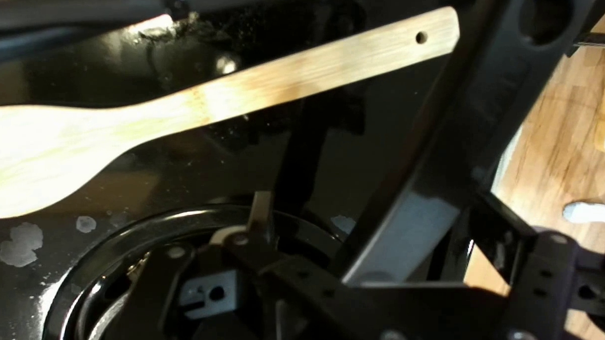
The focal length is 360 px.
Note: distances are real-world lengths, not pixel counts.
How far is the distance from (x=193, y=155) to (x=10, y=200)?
0.100 meters

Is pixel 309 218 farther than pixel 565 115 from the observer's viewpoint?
No

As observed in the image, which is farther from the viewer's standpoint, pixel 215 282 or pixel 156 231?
pixel 156 231

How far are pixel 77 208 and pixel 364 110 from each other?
0.586 feet

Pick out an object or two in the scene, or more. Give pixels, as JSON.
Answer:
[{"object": "burner ring", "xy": [150, 227]}]

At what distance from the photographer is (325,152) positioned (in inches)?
8.89

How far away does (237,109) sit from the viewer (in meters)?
0.199

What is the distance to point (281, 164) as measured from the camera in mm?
225

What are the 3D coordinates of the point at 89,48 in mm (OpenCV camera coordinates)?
(-108, -61, 185)

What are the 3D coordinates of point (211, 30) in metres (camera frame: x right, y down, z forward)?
(-0.048, -0.073, 0.191)

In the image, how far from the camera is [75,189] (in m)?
0.205

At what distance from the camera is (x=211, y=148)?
0.214 meters

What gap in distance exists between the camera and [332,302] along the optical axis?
0.265 ft

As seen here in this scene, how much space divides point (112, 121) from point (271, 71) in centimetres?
8.8

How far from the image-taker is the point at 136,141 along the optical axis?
199mm

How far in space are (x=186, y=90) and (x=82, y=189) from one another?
8.5 cm

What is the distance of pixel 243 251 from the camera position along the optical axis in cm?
11.0

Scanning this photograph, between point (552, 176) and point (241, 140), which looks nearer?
point (241, 140)
